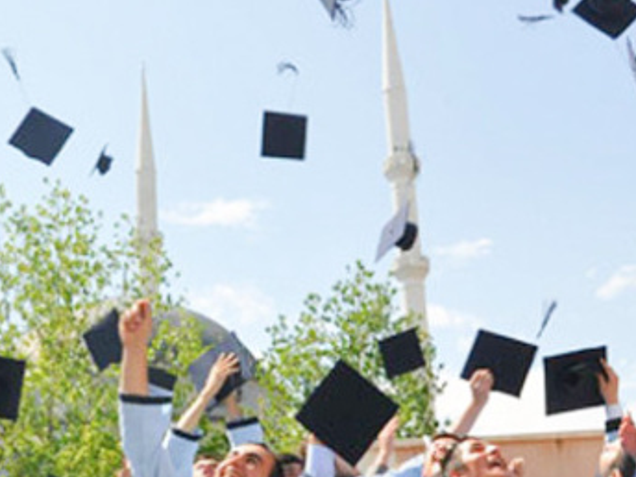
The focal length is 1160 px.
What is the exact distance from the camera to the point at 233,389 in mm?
5574

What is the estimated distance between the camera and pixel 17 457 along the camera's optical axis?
22.1 meters

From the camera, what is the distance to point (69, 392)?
74.4 feet

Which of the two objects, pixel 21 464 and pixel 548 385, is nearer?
pixel 548 385

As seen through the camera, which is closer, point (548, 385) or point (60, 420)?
point (548, 385)

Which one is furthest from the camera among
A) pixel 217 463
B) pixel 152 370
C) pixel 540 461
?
pixel 540 461

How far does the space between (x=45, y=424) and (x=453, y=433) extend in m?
18.7

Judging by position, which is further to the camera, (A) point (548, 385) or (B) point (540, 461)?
(B) point (540, 461)

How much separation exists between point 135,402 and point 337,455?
1.45 meters

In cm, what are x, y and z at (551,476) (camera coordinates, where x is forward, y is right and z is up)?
(1262, 250, -255)

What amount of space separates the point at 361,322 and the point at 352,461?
72.6 ft

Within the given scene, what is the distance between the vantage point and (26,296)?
23455 millimetres

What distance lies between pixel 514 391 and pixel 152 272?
18953 mm

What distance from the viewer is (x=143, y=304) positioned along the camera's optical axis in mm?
3955

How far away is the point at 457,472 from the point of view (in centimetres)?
462

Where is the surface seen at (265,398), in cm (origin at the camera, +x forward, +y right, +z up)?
(2595, -118, -359)

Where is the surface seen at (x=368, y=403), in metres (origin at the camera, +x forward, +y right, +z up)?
(5.35, 0.23, -0.76)

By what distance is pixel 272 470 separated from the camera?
14.2ft

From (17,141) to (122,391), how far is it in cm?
440

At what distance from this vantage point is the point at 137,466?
4.05 m

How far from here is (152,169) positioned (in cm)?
4756

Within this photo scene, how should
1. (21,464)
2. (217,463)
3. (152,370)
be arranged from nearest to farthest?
(217,463) < (152,370) < (21,464)

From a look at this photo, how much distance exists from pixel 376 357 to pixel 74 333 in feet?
23.3
